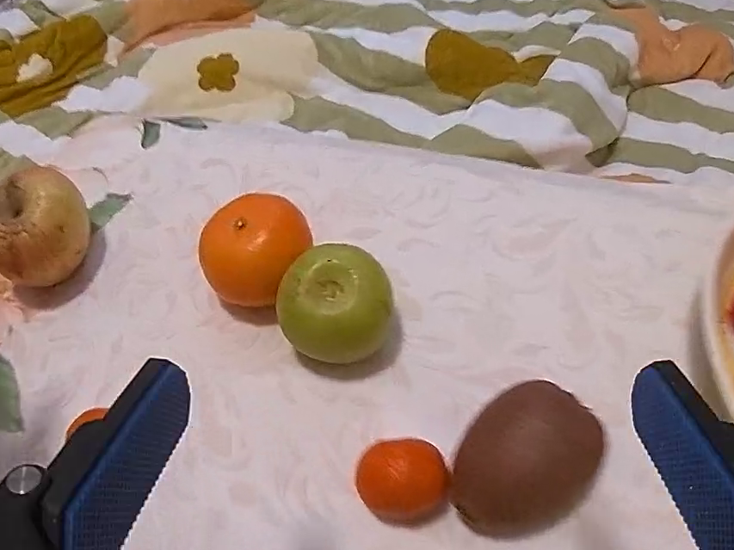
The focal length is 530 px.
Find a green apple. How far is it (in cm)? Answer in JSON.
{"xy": [336, 291], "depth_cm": 21.8}
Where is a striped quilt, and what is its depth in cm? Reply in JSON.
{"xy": [428, 31], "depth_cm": 72.1}
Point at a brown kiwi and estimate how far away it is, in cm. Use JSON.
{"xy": [527, 458], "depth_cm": 17.1}
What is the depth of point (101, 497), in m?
0.066
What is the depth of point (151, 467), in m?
0.086
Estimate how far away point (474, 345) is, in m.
0.245
